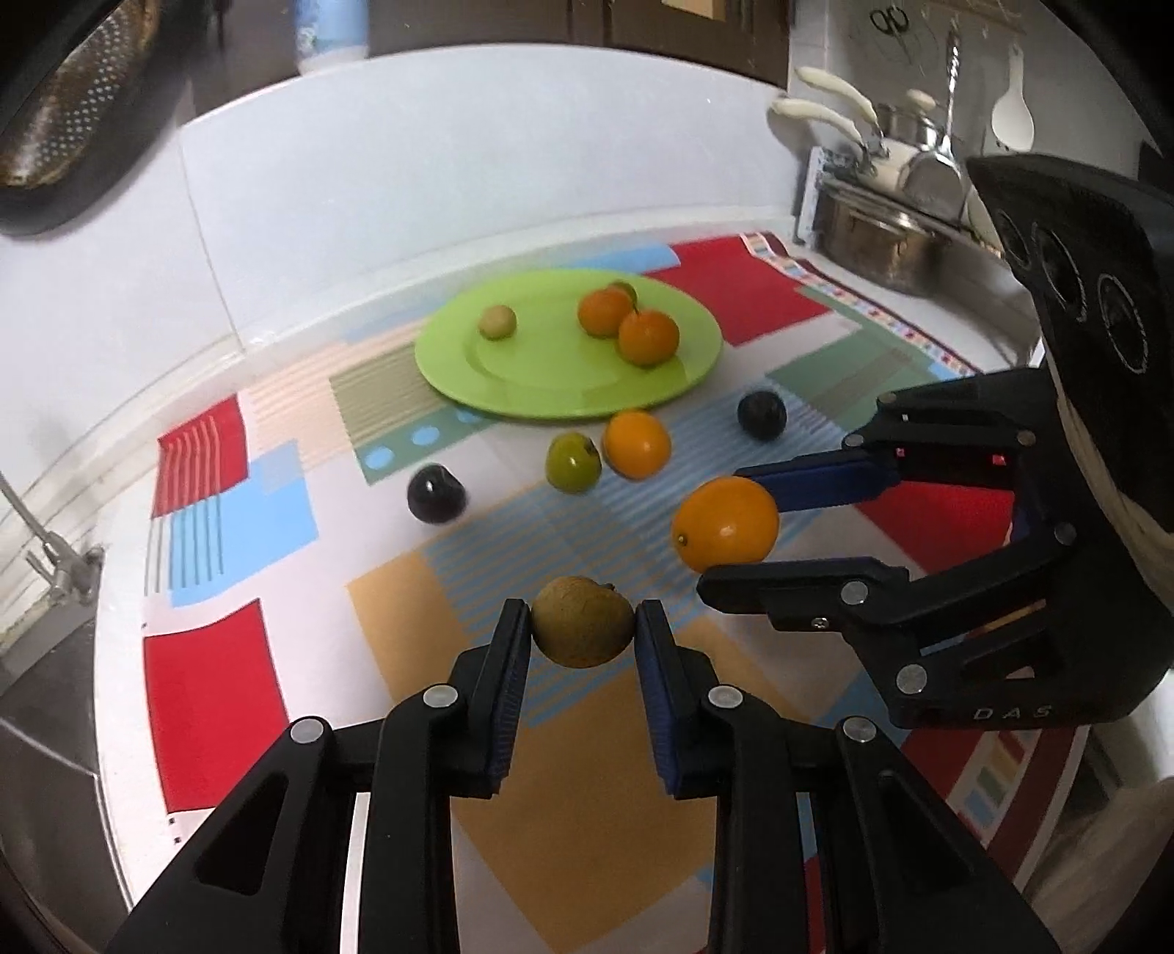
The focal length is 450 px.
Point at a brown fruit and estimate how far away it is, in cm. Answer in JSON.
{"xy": [582, 621], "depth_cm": 11.2}
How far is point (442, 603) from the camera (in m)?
0.185
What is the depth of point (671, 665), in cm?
9.2
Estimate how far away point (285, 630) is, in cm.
17.1
